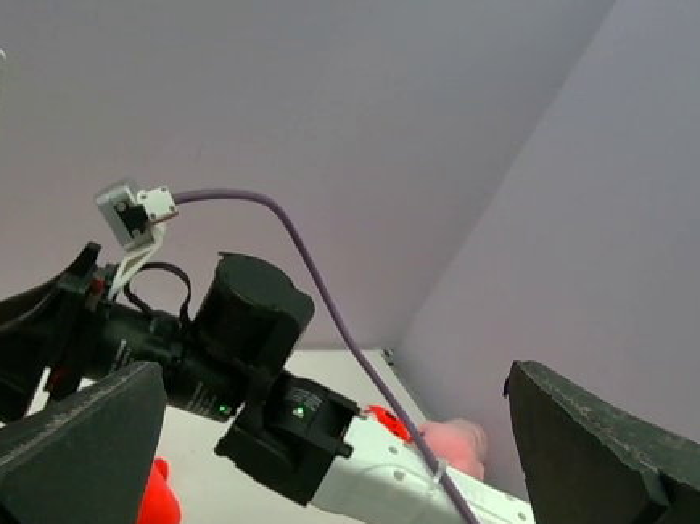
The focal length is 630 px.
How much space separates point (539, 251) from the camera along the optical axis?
3.331 ft

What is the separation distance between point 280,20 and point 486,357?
2.111 feet

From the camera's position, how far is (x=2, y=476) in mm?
83

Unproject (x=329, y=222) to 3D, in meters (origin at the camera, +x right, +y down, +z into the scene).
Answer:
(-0.031, -0.058, 0.961)

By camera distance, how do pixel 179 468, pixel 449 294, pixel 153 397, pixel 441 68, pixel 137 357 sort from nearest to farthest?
1. pixel 153 397
2. pixel 137 357
3. pixel 179 468
4. pixel 441 68
5. pixel 449 294

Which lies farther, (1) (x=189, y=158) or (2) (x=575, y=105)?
(2) (x=575, y=105)

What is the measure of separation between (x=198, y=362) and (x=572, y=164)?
75.5 cm

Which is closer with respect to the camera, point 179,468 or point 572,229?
point 179,468

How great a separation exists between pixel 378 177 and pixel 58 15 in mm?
472

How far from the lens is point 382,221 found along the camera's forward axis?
1011mm

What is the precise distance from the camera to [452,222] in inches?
43.08

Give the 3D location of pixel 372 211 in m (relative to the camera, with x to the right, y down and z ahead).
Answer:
(0.035, -0.078, 0.988)

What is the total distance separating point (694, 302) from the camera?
0.818 meters

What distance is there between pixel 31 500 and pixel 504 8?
897 mm

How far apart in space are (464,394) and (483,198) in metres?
0.348

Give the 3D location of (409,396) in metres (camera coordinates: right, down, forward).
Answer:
(0.111, 0.250, 1.155)

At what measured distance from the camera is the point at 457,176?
102.8 centimetres

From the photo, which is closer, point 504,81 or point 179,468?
point 179,468

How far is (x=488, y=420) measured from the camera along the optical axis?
3.498ft

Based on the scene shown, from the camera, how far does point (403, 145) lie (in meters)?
0.931

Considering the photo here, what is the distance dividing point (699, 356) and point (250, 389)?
65.8 cm

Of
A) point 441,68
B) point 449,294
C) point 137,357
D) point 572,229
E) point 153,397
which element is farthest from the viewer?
point 449,294

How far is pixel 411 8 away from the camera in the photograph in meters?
0.799
